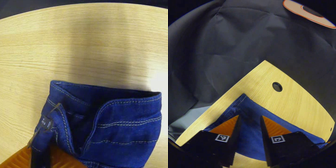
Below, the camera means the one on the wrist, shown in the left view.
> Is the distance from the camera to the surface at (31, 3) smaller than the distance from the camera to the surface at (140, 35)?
No.
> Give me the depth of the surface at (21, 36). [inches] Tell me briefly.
Roughly 8.2 in from the viewpoint.
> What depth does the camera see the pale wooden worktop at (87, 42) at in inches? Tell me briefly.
Approximately 6.9 in.
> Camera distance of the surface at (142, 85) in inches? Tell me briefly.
6.1 in.
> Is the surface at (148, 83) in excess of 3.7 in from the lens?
Yes.
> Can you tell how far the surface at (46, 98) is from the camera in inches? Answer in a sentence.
The depth is 7.3 in.
